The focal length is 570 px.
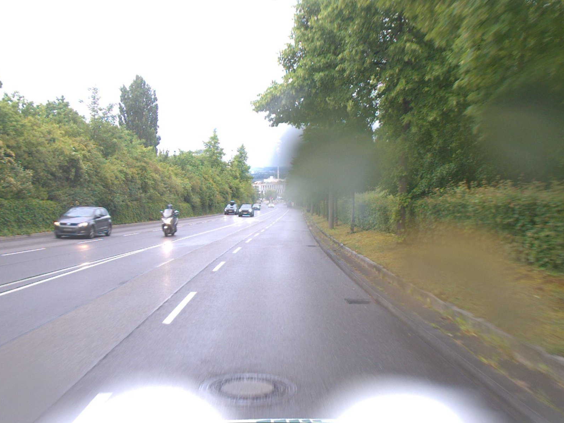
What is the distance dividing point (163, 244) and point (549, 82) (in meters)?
18.9

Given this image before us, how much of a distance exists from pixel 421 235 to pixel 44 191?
21652mm

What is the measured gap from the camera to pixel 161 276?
1279cm

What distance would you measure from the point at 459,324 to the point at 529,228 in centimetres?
302

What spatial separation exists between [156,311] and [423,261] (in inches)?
227

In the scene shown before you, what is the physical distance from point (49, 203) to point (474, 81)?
26.5 meters

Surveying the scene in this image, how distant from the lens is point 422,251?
13532 mm

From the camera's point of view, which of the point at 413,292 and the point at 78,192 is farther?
the point at 78,192

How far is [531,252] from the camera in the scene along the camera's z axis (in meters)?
8.91

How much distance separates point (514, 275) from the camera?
26.9ft

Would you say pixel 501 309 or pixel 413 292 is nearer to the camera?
pixel 501 309

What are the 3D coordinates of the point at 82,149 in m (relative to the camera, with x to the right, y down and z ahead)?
(-12.21, -3.58, 34.56)

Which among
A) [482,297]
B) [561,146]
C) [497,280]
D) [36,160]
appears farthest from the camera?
[36,160]

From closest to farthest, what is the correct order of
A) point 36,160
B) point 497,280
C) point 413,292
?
point 497,280
point 413,292
point 36,160

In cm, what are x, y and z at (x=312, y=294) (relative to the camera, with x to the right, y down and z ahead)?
(56, 145, 1053)

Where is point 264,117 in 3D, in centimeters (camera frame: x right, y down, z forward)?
(-48, -252, 1609)

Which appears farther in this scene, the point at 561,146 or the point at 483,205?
the point at 561,146

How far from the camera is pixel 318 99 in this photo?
15.2 metres

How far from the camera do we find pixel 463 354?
5805 millimetres

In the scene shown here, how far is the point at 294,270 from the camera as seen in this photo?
14467 mm

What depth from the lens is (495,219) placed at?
10.2 m

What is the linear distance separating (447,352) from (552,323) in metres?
1.09

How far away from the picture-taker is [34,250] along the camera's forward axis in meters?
19.0
